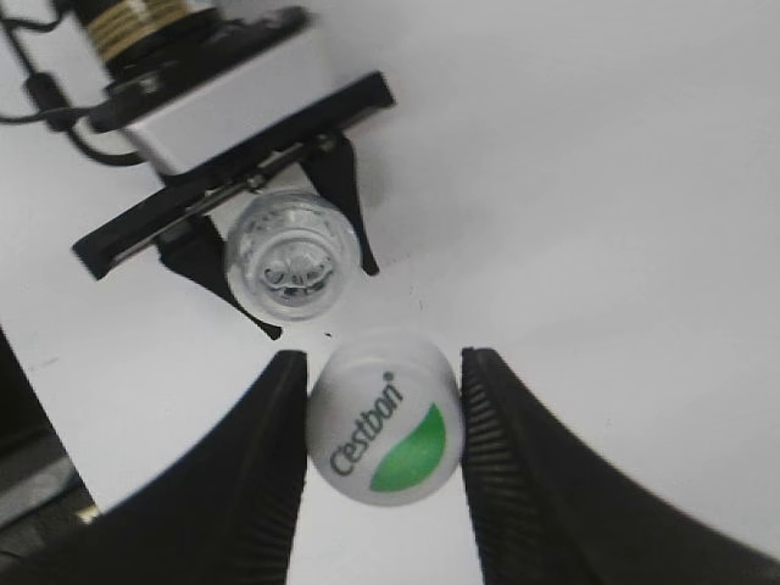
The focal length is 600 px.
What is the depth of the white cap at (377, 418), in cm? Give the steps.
Real size ≈ 2.8 cm
Edge pixels: (307, 418), (462, 418)
Size in pixels = 462 - 307 = 155 px
Depth = focal length × real size / size in pixels = 600 × 2.8 / 155 = 10.8 cm
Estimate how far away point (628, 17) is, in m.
0.388
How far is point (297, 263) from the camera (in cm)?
25.6
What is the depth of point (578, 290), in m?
0.392
